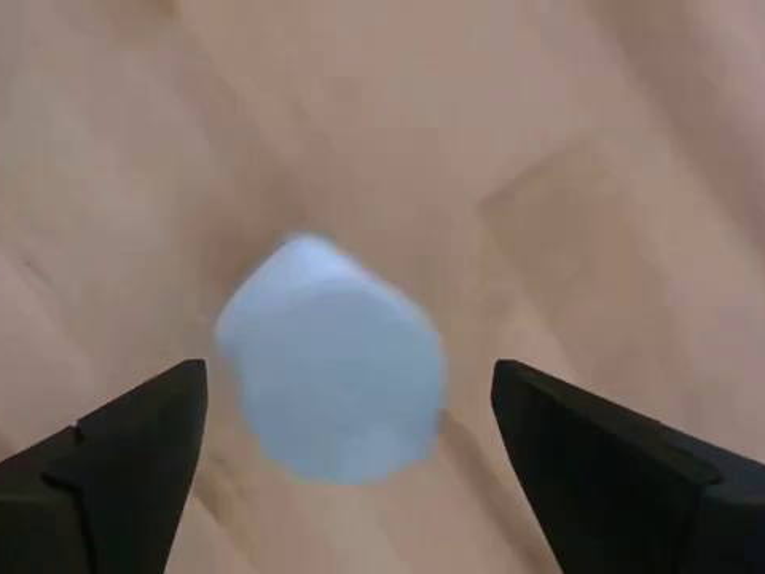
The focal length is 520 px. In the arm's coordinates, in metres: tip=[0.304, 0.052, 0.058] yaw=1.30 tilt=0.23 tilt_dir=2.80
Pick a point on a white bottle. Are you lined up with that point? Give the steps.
White bottle: at (327, 340)
Spot straight below the gripper: (357, 377)
Gap right in the image ≈ -0.006 m
Gap up in the image ≈ 0.008 m
Image right, in the arm's axes = (cos(yaw), sin(yaw)) = (cos(1.30), sin(1.30)) = (0.267, 0.964)
Image up, in the arm's axes = (-sin(yaw), cos(yaw)) = (-0.964, 0.267)
Move = gap right × image right + gap up × image up = -0.006 × (0.267, 0.964) + 0.008 × (-0.964, 0.267) = (-0.009, -0.004) m
Target = tip + move = (0.304, 0.052) + (-0.009, -0.004) = (0.295, 0.048) m
Distance to move = √((-0.009)² + (-0.004)²) = 0.010 m
Lined up (within 0.02 m)? 0.010 < 0.02, so yes
